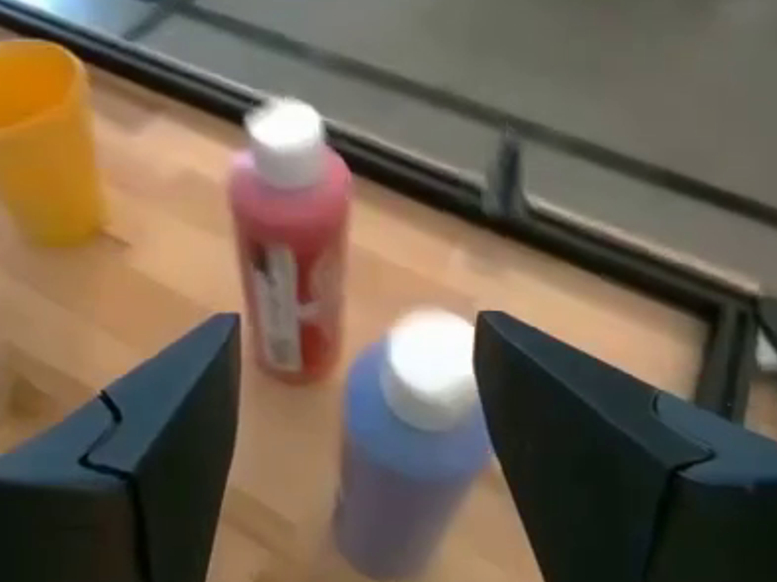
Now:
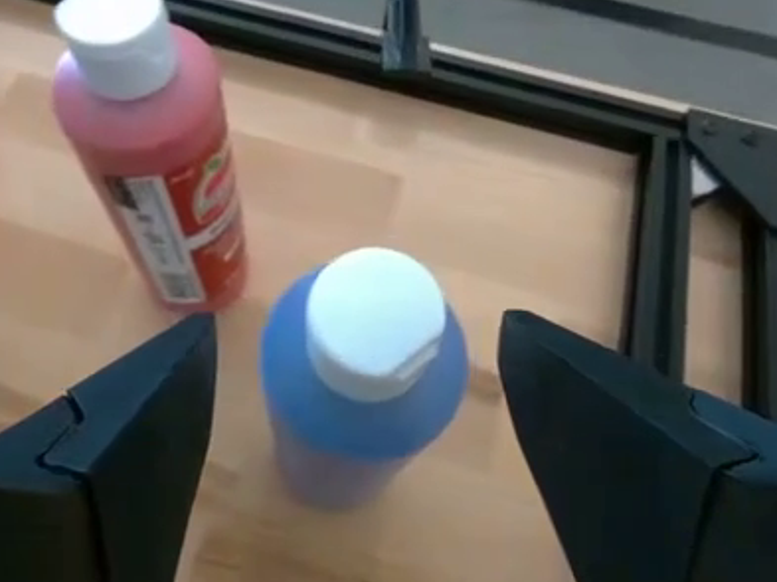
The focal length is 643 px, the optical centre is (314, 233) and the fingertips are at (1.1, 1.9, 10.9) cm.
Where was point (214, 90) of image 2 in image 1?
[345, 197]
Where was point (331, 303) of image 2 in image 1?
[405, 342]
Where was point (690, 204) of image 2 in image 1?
[756, 373]
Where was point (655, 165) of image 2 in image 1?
[723, 331]
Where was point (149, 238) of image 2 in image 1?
[269, 301]
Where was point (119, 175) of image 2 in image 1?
[263, 243]
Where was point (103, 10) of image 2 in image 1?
[280, 122]
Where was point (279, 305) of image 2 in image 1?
[361, 361]
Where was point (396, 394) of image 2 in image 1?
[441, 428]
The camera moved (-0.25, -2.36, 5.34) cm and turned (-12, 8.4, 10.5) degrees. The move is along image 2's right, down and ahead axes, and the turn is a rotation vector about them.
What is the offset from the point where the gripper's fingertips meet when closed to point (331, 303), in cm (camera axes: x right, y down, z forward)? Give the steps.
In image 1: (405, 342)
Lens distortion: small
Corrected for the turn = (405, 342) rotated by (12, -8.4, -10.5) degrees = (316, 197)
Parallax in y = 197 - 303 = -106 px
Pixels from centre = 197 - 233 = -36 px
Depth = (focal length * move down - pixels from centre * move ahead) / parallax = (643 * (-2.36) - (-36) * 5.34) / (-106) = (-1517.48 - (-192.24)) / (-106) = -1325.24 / (-106) = 12.5 cm
Right of the camera = (x - centre x) * depth / focal length = (331 - 314) * 12.5 / 643 = 0.3 cm
Down from the camera = (y - centre y) * depth / focal length = (303 - 233) * 12.5 / 643 = 1.4 cm
From the fingertips = (right, down, depth) - fingertips = (0.3, 1.4, 12.5) - (1.1, 1.9, 10.9) = (-0.8, -0.5, 1.6) cm
Is that point where the fingertips would close? no
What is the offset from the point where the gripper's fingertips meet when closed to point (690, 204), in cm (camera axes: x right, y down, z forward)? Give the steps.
In image 1: (756, 373)
Lens distortion: small
Corrected for the turn = (756, 373) rotated by (12, -8.4, -10.5) degrees = (630, 164)
Parallax in x = 630 - 690 = -60 px
Pixels from centre = 630 - 314 = 316 px
Depth = (focal length * move right - pixels from centre * move ahead) / parallax = (643 * (-0.25) - 316 * 5.34) / (-60) = (-160.75 - 1687.44) / (-60) = -1848.19 / (-60) = 30.8 cm
Right of the camera: about 18.3 cm
Down from the camera: about -1.4 cm
From the fingertips = (right, down, depth) - fingertips = (18.3, -1.4, 30.8) - (1.1, 1.9, 10.9) = (17.2, -3.3, 19.9) cm
Is that point where the fingertips would close? no
